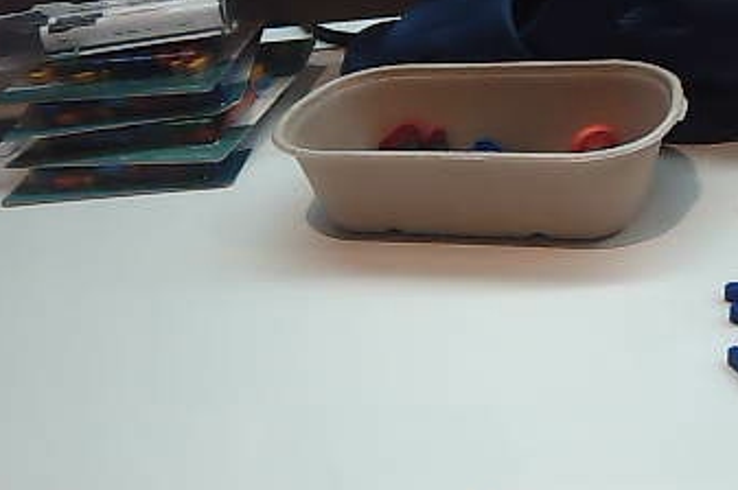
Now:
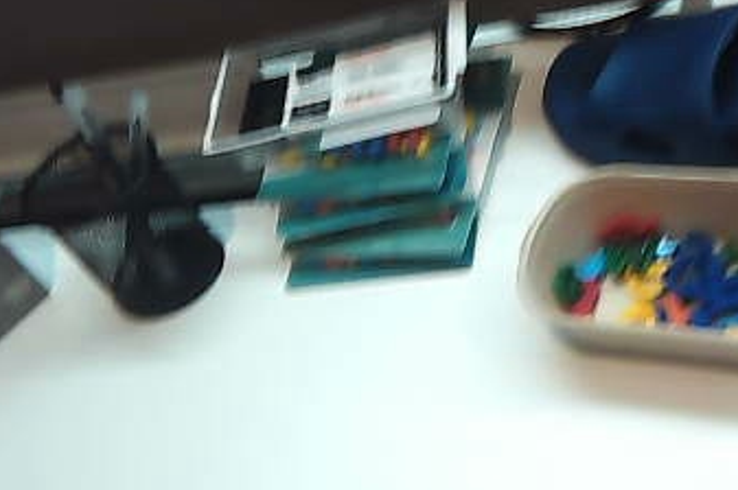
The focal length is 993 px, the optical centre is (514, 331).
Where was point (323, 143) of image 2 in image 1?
[82, 46]
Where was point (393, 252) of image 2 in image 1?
[140, 161]
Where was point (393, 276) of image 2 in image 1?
[137, 191]
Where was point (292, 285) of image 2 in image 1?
[13, 201]
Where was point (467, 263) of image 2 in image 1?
[226, 179]
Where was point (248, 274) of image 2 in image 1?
out of view
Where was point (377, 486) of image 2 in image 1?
[49, 348]
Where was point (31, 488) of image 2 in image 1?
out of view
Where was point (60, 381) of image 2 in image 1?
out of view
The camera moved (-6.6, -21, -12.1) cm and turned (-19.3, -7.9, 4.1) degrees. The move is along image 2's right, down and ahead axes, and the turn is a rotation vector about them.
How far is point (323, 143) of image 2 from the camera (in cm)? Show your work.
Same point in image 1: (82, 46)
Lens distortion: small
Corrected for the turn = (82, 46) rotated by (19.3, 7.9, -4.1) degrees = (148, -309)
Disparity in y = -309 - 143 = -452 px
Pixels from centre = -309 - 331 = -640 px
Depth = (focal length · move down - pixels from centre · move ahead) / disparity = (993 · (-21) - (-640) · (-12.1)) / (-452) = (-20853 - 7744) / (-452) = -28597 / (-452) = 63.3 cm
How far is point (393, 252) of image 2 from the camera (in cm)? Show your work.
Same point in image 1: (140, 161)
Lens distortion: small
Corrected for the turn = (140, 161) rotated by (19.3, 7.9, -4.1) degrees = (232, -177)
Disparity in y = -177 - 252 = -429 px
Pixels from centre = -177 - 331 = -508 px
Depth = (focal length · move down - pixels from centre · move ahead) / disparity = (993 · (-21) - (-508) · (-12.1)) / (-429) = (-20853 - 6146.8) / (-429) = -26999.8 / (-429) = 62.9 cm
